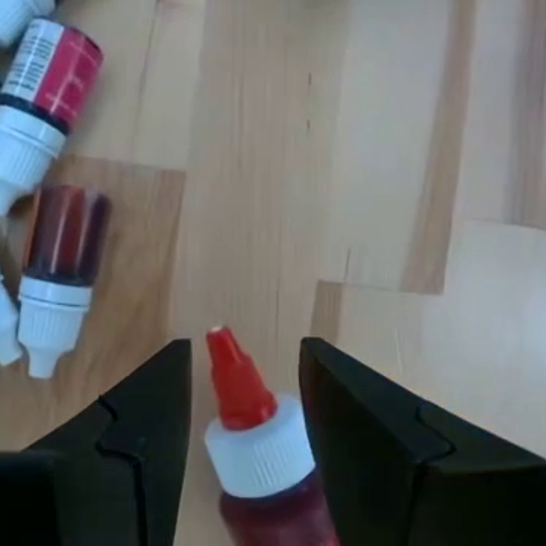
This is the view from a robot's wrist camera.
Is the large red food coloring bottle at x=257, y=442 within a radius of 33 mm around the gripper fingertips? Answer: Yes.
